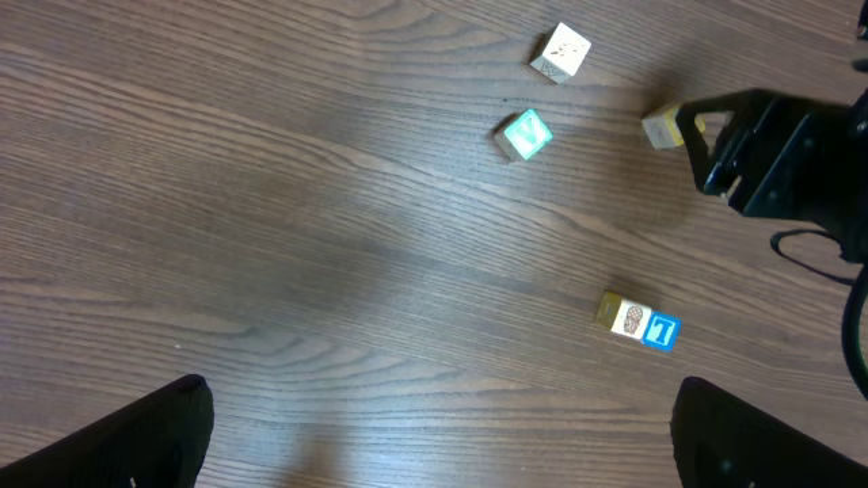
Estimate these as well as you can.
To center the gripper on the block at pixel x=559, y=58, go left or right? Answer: right
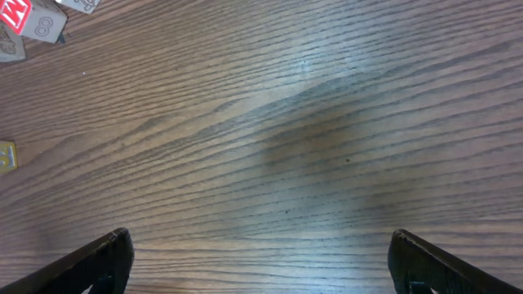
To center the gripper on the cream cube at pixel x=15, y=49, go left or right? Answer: left
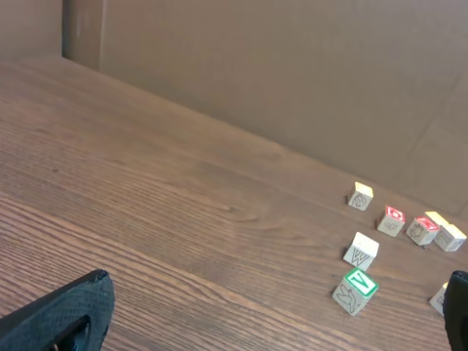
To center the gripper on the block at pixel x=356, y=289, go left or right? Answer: right
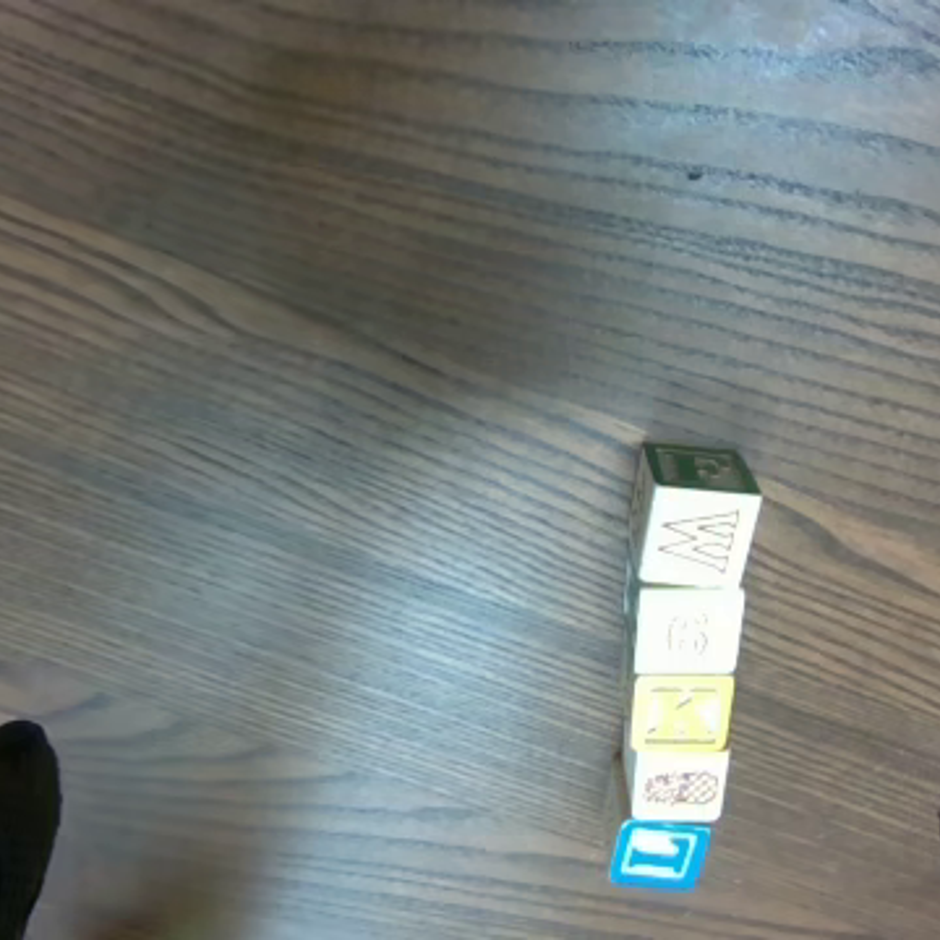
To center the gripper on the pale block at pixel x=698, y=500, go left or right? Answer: right
